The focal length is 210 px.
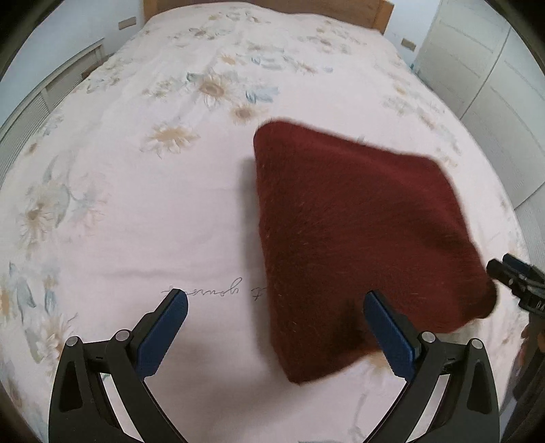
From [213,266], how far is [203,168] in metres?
0.122

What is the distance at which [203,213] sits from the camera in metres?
0.216

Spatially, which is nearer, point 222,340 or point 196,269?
point 222,340

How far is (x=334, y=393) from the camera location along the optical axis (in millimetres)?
152

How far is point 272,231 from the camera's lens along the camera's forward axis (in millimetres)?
153

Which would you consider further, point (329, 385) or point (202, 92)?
point (202, 92)

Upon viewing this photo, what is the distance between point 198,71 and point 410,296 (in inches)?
22.53

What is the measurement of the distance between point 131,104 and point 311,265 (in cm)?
44.9

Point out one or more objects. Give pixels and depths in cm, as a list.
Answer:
- dark red fuzzy knitted garment (358, 232): 14.7 cm

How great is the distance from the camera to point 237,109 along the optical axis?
301mm

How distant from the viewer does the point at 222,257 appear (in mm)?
201

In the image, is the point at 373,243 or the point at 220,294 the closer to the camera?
the point at 373,243

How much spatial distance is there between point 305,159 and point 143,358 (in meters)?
0.175

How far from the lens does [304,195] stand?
0.512ft

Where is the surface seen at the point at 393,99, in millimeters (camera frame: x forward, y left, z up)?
(442, -343, 372)

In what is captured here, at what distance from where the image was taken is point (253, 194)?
0.234 m

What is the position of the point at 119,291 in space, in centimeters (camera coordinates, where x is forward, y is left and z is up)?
(16.4, 15.9, -6.4)

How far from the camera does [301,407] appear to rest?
0.144 metres
